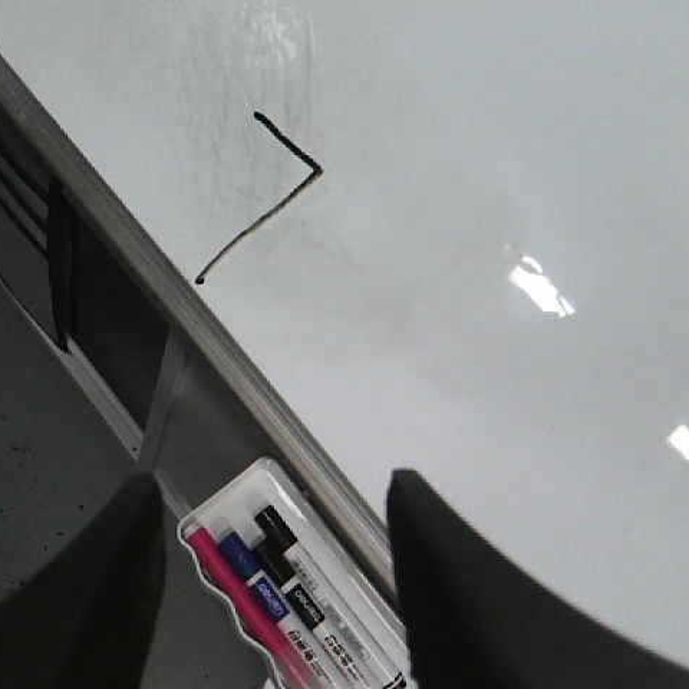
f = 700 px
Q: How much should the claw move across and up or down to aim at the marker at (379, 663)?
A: right by 64 millimeters, down by 289 millimeters
